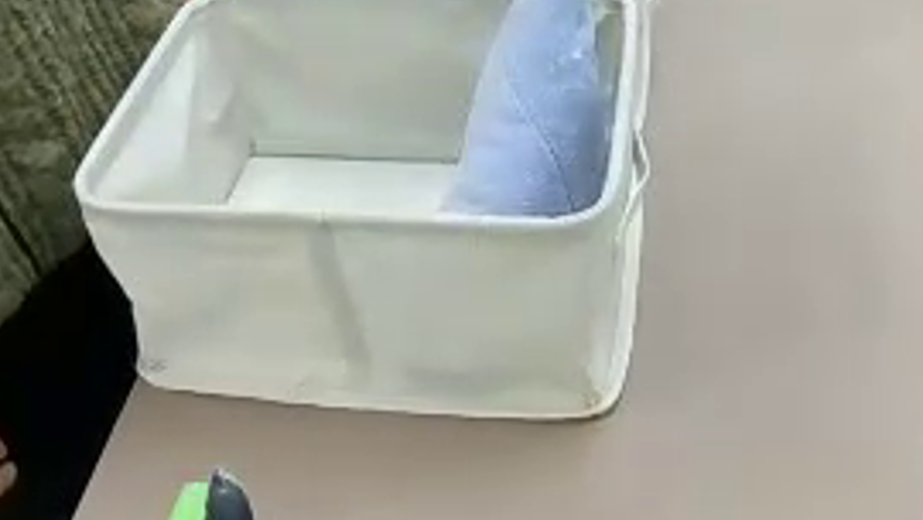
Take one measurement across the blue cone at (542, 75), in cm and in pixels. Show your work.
Real span ≈ 7.3 cm
Edges: (488, 62), (614, 93)
Span in the image = √((614 − 488)² + (93 − 62)²) = 130 px
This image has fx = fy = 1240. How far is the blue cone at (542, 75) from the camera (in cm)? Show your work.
Depth = focal length × real span ÷ span in the image = 1240 × 7.3 ÷ 130 = 69.6 cm
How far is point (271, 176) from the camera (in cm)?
82.7
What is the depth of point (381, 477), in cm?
63.1
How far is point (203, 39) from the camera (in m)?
0.768
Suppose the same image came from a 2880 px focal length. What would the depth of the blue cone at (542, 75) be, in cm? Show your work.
Depth = focal length × real span ÷ span in the image = 2880 × 7.3 ÷ 130 = 161.7 cm
